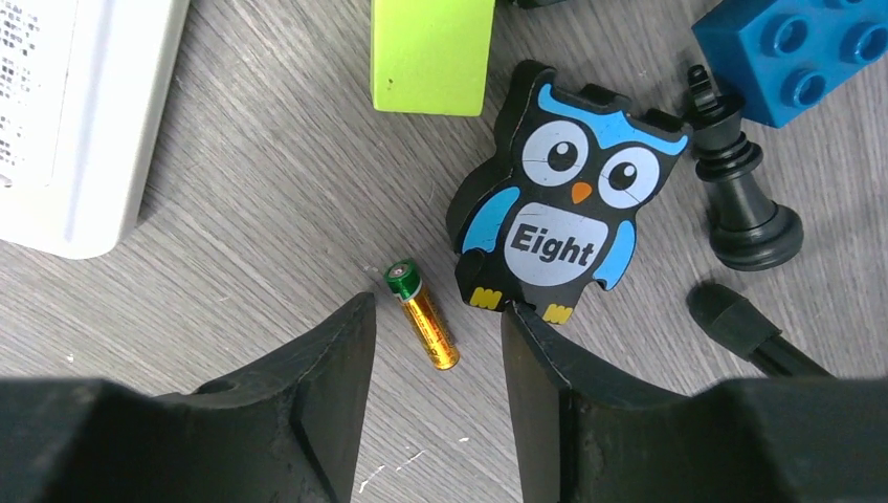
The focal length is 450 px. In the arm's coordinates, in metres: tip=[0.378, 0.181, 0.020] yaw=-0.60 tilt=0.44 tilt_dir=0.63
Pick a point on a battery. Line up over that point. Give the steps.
Battery: at (402, 275)
Where the gripper would land: (436, 301)
Offset right in the image: about -0.012 m
Offset up in the image: about 0.012 m
Image right, in the arm's axes = (cos(yaw), sin(yaw)) = (cos(-0.60), sin(-0.60)) = (0.825, -0.565)
Image up, in the arm's axes = (-sin(yaw), cos(yaw)) = (0.565, 0.825)
Move = offset right * image right + offset up * image up = -0.012 * (0.825, -0.565) + 0.012 * (0.565, 0.825) = (-0.003, 0.017) m
Goal = tip + move = (0.378, 0.181) + (-0.003, 0.017) = (0.375, 0.198) m
Distance to move = sqrt((-0.003)^2 + 0.017^2) = 0.017 m
Lined up before moving (within 0.02 m)? 0.017 < 0.02, so yes
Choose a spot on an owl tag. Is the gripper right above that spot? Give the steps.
Owl tag: at (547, 203)
Where the gripper would land: (436, 301)
Offset right in the image: about 0.028 m
Offset up in the image: about 0.039 m
Image right, in the arm's axes = (cos(yaw), sin(yaw)) = (cos(-0.60), sin(-0.60)) = (0.825, -0.565)
Image up, in the arm's axes = (-sin(yaw), cos(yaw)) = (0.565, 0.825)
Move = offset right * image right + offset up * image up = 0.028 * (0.825, -0.565) + 0.039 * (0.565, 0.825) = (0.045, 0.016) m
Goal = tip + move = (0.378, 0.181) + (0.045, 0.016) = (0.423, 0.197) m
Distance to move = sqrt(0.045^2 + 0.016^2) = 0.048 m
Lined up (within 0.02 m)? 0.048 >= 0.02, so no
